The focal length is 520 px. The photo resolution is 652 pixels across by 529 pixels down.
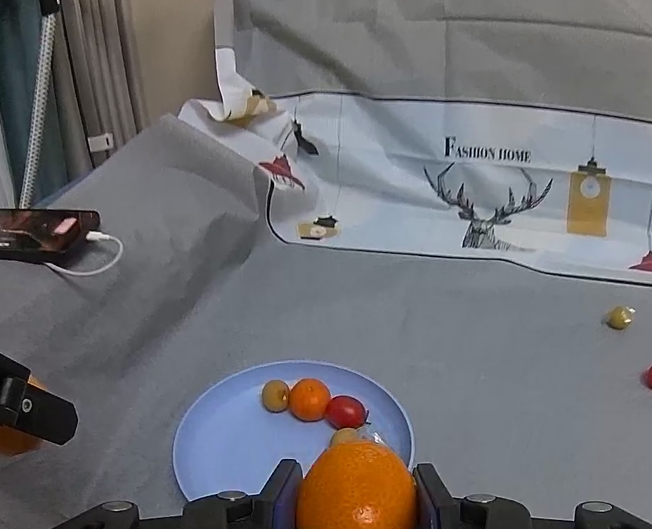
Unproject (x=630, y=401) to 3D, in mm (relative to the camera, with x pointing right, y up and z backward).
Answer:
(297, -125, -438)

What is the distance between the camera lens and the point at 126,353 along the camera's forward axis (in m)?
0.478

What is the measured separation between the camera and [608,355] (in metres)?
0.497

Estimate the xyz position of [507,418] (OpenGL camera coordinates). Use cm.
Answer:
(16.4, -13.6, -43.9)

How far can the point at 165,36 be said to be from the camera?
1.055 meters

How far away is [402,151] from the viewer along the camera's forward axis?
29.98 inches

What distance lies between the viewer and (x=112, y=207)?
0.515 m

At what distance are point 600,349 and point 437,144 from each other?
0.376m

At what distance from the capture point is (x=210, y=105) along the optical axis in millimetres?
674

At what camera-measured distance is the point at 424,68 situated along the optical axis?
71.4cm

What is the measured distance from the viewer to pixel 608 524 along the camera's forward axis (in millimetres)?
73

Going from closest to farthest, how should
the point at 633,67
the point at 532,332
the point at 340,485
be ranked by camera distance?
the point at 340,485, the point at 532,332, the point at 633,67

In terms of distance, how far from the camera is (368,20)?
2.373ft

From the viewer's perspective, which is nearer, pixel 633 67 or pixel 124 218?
pixel 124 218

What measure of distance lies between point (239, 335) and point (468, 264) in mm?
306

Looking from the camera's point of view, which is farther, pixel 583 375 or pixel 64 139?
pixel 64 139

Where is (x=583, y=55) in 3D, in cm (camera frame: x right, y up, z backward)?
(34.5, 30.4, -62.7)

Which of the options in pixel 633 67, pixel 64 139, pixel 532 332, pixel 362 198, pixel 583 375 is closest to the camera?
pixel 583 375

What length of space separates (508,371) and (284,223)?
397 mm

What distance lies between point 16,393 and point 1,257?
34.9 centimetres

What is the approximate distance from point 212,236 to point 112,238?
6.23 inches

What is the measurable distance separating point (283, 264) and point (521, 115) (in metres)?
0.391
